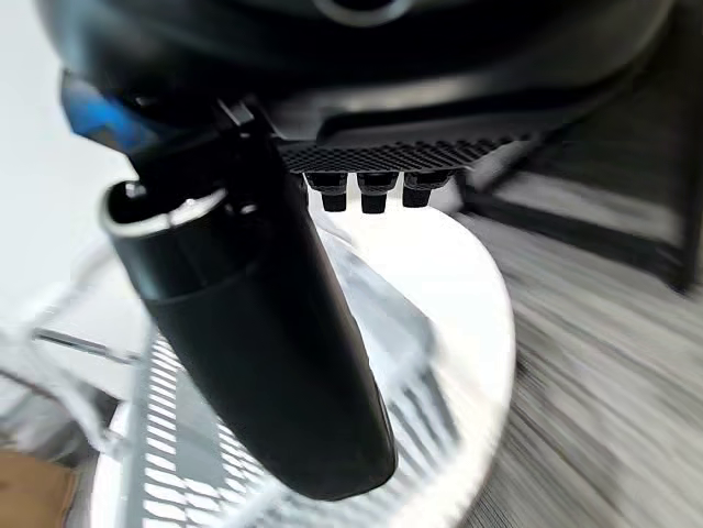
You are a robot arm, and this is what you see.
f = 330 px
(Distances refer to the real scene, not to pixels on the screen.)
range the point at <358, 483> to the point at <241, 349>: 2 inches
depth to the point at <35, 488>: 41 inches
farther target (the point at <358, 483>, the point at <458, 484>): The point at <458, 484>
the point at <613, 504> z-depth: 20 inches
